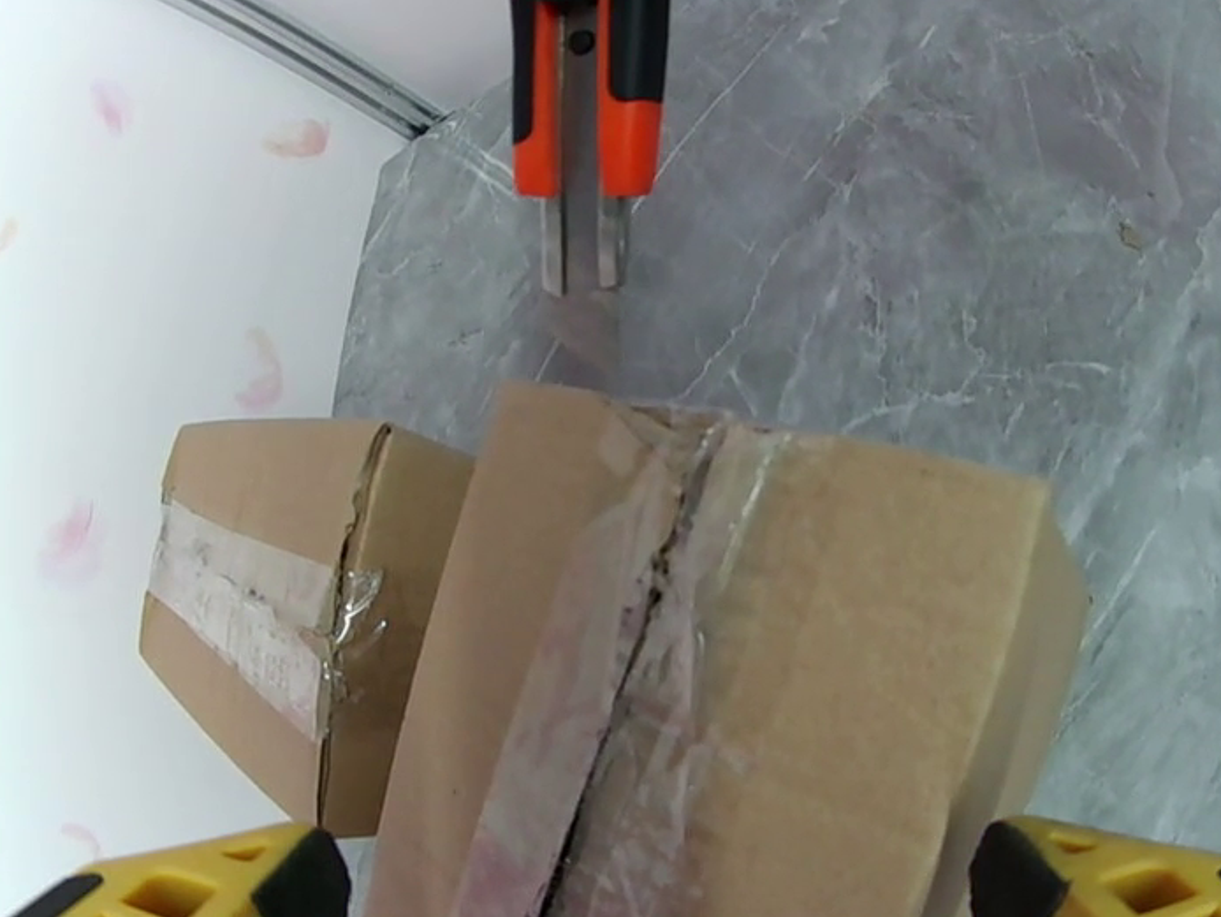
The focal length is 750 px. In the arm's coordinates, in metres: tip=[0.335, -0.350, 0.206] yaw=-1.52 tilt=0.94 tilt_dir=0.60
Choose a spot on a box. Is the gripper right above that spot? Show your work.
Box: pixel (307, 530)
Where the gripper would land: (783, 838)
Gap right in the image ≈ -0.163 m
Gap up in the image ≈ 0.076 m
Image right, in the arm's axes = (cos(yaw), sin(yaw)) = (cos(-1.52), sin(-1.52)) = (0.051, -0.999)
Image up, in the arm's axes = (-sin(yaw), cos(yaw)) = (0.999, 0.051)
Move = gap right × image right + gap up × image up = -0.163 × (0.051, -0.999) + 0.076 × (0.999, 0.051) = (0.068, 0.167) m
New position = tip + move = (0.335, -0.350) + (0.068, 0.167) = (0.403, -0.183) m
Distance to move = √(0.068² + 0.167²) = 0.180 m
Lined up (within 0.02 m)? 0.180 ≥ 0.02, so no
